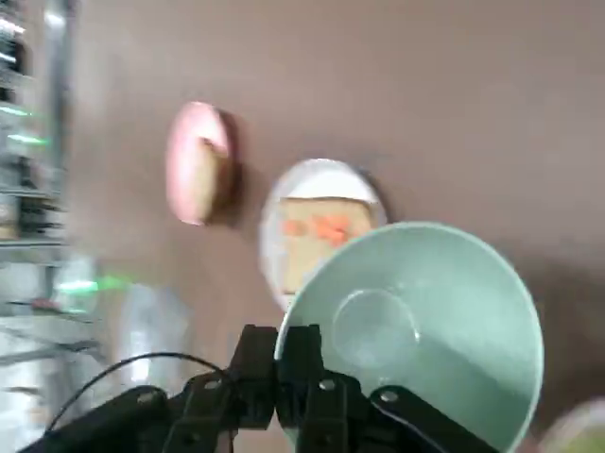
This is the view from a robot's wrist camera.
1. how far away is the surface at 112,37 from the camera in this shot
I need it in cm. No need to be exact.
104 cm
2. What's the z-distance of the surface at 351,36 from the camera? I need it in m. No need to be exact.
0.38 m
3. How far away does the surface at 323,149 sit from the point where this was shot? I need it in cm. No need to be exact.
41 cm
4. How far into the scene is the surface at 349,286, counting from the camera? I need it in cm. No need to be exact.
17 cm
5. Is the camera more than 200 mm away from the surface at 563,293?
yes
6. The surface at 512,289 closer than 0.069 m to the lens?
no
